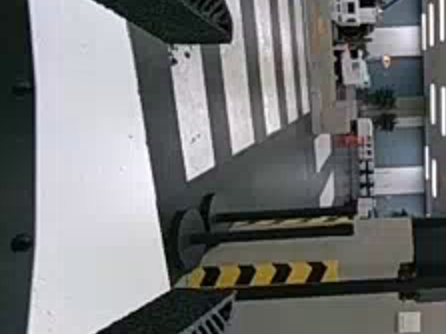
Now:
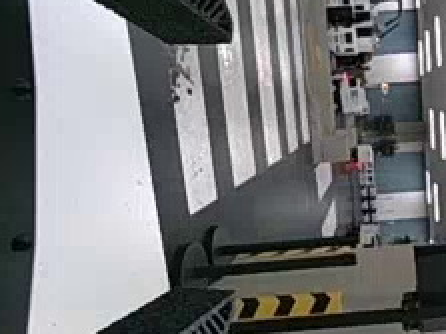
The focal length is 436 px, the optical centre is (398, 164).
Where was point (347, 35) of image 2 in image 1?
[349, 4]
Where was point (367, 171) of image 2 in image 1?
[366, 144]
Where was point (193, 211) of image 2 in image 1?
[190, 177]
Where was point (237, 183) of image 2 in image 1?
[235, 150]
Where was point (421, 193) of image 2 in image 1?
[419, 168]
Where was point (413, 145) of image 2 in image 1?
[413, 120]
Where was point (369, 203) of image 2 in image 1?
[366, 176]
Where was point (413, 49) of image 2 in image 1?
[416, 22]
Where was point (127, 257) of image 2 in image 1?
[118, 212]
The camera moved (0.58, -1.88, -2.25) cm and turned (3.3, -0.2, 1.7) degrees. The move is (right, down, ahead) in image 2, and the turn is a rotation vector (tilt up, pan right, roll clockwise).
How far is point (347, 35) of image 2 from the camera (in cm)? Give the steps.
Match in image 1: (349, 4)
Lens distortion: small
With the camera's turn undone = (349, 4) rotated by (-3.3, 0.2, -1.7) degrees = (347, 33)
Shift in y = 33 - 35 = -2 px, too small to triangulate
Estimated depth: about 892.5 cm
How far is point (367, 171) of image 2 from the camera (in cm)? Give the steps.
Match in image 1: (366, 144)
Lens distortion: small
With the camera's turn undone = (366, 144) rotated by (-3.3, 0.2, -1.7) degrees = (367, 170)
Shift in y = 170 - 171 = -1 px, too small to triangulate
Estimated depth: about 1338.0 cm
